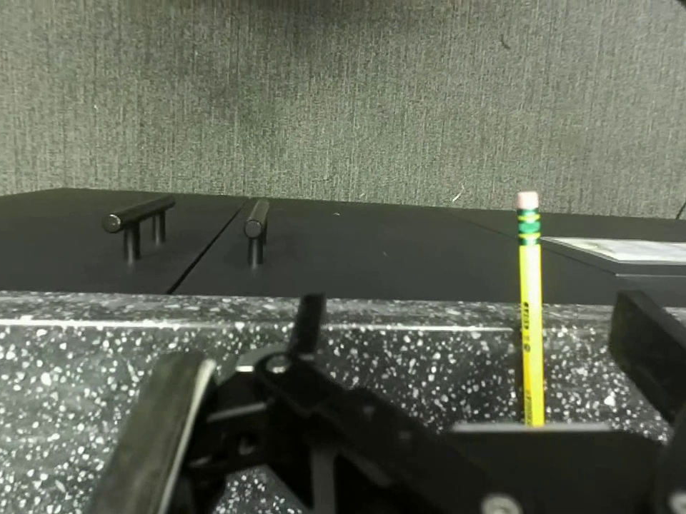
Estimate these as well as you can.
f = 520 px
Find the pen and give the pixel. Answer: (532, 308)
